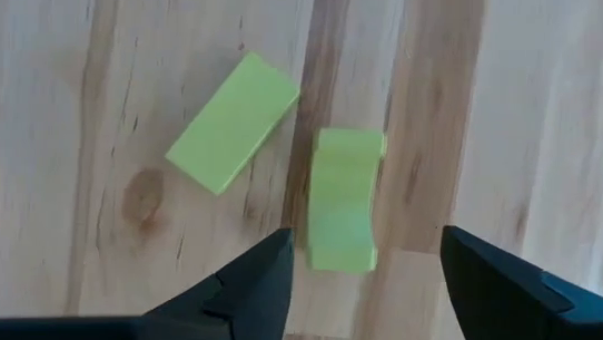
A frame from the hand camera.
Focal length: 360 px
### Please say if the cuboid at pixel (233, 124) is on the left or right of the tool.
Left

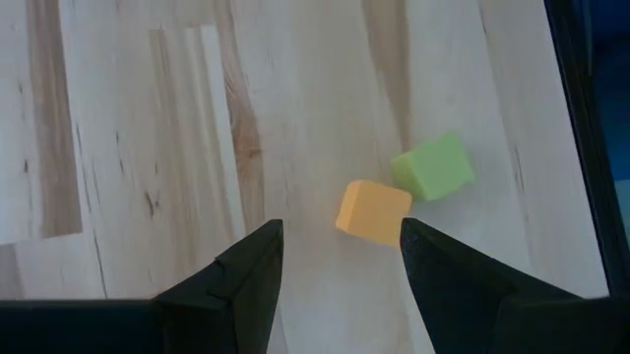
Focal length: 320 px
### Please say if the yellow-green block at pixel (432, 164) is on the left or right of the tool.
Right

